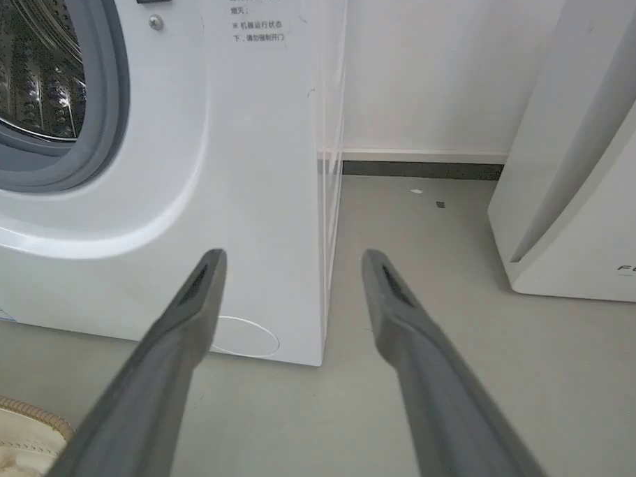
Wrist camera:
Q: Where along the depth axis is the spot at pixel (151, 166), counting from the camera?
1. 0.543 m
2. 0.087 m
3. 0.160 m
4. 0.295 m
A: 4.
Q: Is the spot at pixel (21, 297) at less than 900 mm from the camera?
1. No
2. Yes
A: 2.
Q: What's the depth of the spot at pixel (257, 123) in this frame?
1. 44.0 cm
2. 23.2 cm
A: 2.
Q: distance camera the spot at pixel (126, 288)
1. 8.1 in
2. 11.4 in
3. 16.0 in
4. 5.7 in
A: 3.
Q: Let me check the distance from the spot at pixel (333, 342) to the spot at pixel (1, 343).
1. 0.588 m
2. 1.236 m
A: 1.
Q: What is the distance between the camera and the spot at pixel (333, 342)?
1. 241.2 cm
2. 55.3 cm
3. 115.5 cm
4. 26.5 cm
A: 2.
